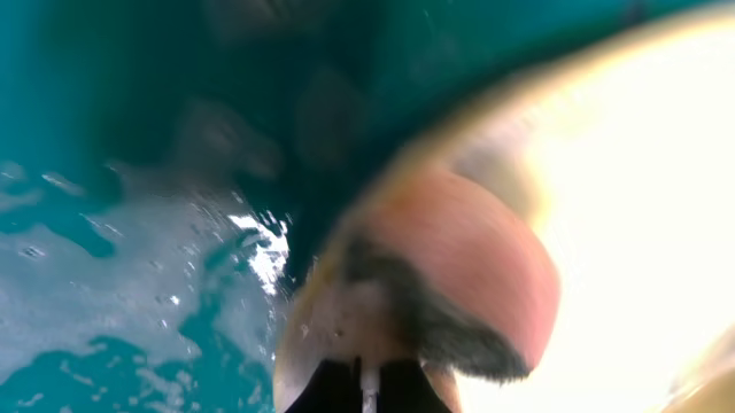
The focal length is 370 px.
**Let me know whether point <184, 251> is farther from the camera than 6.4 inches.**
no

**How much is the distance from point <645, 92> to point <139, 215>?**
Somewhere around 4.8 inches.

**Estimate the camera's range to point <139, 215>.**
Estimated at 3.4 inches.

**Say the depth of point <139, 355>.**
About 4.2 inches.

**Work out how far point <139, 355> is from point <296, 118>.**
3.4 inches

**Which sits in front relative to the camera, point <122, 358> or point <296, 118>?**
Point <296, 118>, by the look of it.

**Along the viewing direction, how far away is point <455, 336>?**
It's 3.8 inches away.

